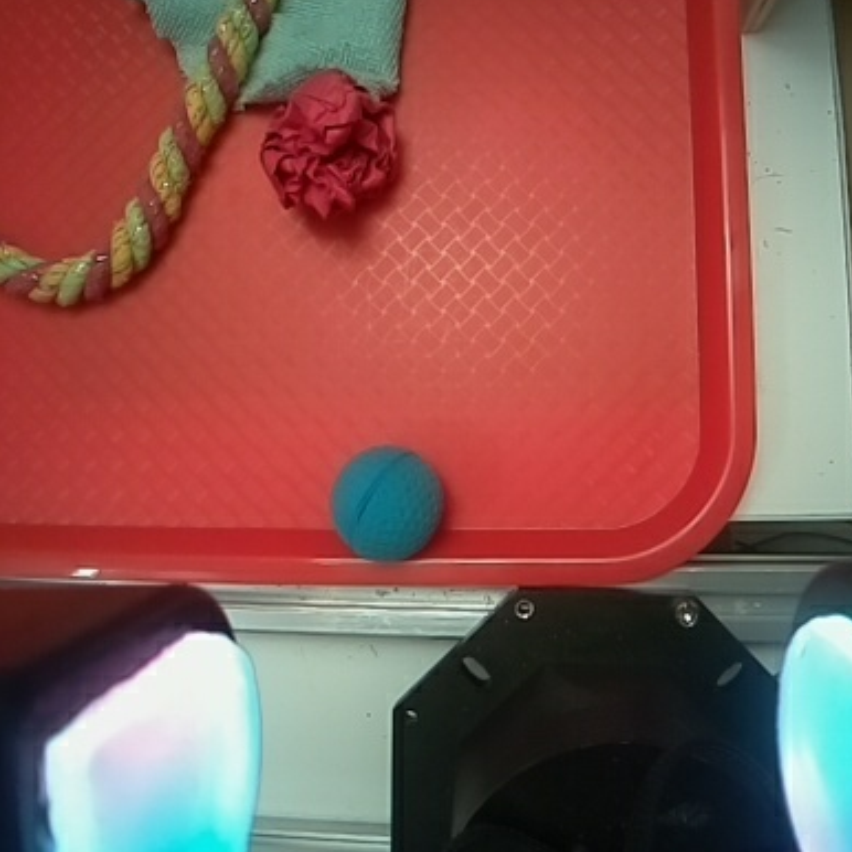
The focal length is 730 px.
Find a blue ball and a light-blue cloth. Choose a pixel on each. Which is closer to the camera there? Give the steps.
Blue ball: at (387, 502), depth ≈ 26.3 cm
Light-blue cloth: at (341, 5), depth ≈ 30.0 cm
Comparison: 26.3 < 30.0
Closer to the camera: blue ball
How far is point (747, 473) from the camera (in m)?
0.281
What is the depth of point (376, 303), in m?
0.300
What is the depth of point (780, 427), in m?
0.293
